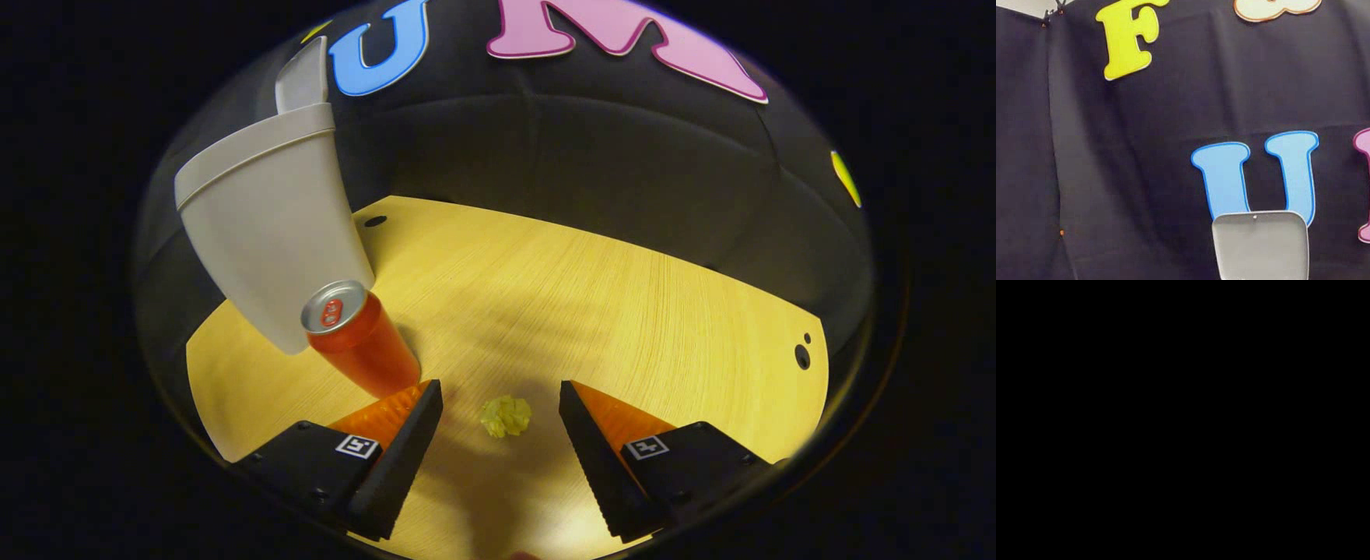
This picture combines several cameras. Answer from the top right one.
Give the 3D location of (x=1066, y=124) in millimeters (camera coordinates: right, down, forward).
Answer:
(-397, -68, 963)

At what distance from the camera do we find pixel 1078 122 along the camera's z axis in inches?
38.10

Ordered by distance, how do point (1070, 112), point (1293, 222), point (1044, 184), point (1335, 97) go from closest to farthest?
point (1293, 222)
point (1335, 97)
point (1044, 184)
point (1070, 112)

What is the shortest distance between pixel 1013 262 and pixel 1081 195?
33.5 cm

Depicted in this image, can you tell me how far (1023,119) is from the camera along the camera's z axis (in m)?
0.886

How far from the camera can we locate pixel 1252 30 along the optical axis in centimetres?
74.6

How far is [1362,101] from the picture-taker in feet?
1.956

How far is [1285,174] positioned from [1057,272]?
2.472 ft

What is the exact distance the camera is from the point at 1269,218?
0.523m

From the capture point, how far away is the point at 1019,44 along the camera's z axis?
3.136 feet

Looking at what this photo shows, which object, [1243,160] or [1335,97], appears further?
[1243,160]

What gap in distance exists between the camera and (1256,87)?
74.1cm

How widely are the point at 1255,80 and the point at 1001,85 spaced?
0.793 metres

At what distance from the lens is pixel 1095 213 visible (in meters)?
0.912

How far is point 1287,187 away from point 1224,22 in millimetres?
536

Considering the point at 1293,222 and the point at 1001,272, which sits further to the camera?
the point at 1001,272

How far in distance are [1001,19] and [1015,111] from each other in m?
0.464

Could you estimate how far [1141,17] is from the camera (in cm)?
90.6

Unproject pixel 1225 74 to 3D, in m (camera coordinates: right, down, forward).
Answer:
(0.116, -0.203, 0.784)

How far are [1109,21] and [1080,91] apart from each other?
30.9 cm

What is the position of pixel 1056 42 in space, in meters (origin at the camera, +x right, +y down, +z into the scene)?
(-0.487, -0.454, 1.053)

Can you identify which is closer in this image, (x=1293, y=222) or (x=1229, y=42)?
(x=1293, y=222)

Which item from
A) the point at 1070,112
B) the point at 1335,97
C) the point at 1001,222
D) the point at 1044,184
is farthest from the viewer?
the point at 1070,112
